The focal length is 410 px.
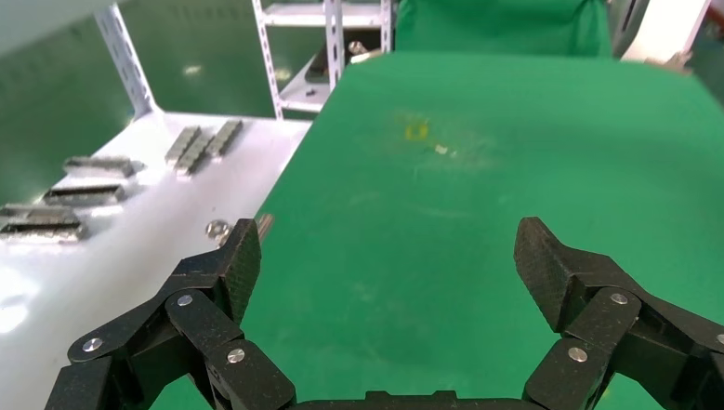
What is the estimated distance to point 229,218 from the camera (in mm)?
637

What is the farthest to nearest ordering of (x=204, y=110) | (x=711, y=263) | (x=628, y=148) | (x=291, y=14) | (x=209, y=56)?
1. (x=209, y=56)
2. (x=204, y=110)
3. (x=291, y=14)
4. (x=628, y=148)
5. (x=711, y=263)

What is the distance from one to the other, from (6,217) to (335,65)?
0.59 metres

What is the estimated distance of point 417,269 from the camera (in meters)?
0.41

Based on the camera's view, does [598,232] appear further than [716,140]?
No

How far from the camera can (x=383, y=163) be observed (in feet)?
1.77

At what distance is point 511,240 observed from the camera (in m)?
0.43

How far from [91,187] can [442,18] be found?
3.537 ft

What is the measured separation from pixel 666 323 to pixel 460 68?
712mm

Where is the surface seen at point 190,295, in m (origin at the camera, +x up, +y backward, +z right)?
(-0.024, -0.109, -0.046)

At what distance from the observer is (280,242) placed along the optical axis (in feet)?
1.45

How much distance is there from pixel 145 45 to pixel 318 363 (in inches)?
120.97

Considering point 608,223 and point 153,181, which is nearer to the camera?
point 608,223

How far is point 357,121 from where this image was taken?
622 millimetres

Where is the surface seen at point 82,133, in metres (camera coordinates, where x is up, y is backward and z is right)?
(0.375, -2.084, -1.465)

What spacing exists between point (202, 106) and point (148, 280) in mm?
2077

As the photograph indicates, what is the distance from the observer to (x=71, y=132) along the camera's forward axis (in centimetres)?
202.7

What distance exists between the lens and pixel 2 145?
172.8cm

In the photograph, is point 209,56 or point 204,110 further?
point 209,56

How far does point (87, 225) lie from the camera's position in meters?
0.63

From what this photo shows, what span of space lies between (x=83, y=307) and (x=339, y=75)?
551mm

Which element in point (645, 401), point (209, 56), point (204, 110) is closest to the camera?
point (645, 401)

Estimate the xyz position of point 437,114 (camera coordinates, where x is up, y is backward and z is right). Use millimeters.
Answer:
(140, -627, 116)
